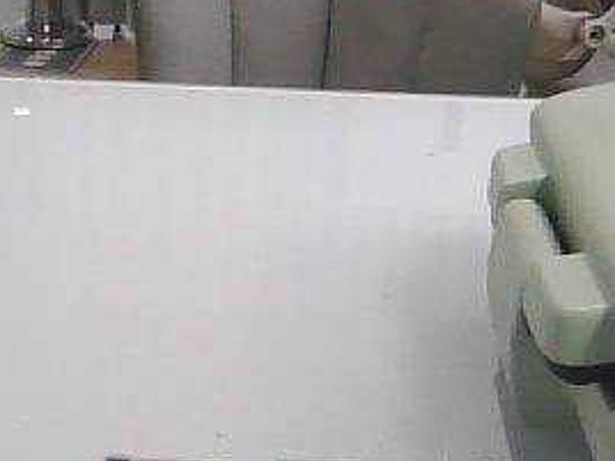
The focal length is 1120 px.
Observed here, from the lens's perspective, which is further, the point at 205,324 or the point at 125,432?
the point at 205,324

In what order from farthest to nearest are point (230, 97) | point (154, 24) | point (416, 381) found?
point (154, 24) > point (230, 97) > point (416, 381)

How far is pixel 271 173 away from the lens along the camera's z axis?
2.473ft

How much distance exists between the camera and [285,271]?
1.997 feet

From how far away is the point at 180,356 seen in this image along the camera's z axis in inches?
20.30

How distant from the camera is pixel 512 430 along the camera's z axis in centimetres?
46.8

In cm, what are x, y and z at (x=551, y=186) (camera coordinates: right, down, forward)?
(10.5, -1.8, 49.1)

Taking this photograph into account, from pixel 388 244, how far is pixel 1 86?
41.7 centimetres

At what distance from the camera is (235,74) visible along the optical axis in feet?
4.88

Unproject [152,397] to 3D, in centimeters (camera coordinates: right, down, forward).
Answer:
(-6.7, 7.2, 48.0)

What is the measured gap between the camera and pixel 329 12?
4.924ft

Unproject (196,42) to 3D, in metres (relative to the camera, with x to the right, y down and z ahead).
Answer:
(-0.141, -0.237, 1.428)

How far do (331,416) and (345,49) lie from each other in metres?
1.08

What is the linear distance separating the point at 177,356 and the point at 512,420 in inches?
6.03

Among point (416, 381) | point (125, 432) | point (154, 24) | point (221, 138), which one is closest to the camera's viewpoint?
point (125, 432)

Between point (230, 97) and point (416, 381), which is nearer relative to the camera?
point (416, 381)

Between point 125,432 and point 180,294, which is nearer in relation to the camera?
point 125,432

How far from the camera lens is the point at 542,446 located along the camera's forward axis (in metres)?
0.46

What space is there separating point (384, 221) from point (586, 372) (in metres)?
0.31

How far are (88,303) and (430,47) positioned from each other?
95.8 cm

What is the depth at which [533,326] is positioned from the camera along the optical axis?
0.40 metres

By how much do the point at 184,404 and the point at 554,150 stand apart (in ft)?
0.65

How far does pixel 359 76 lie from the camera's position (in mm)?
1499
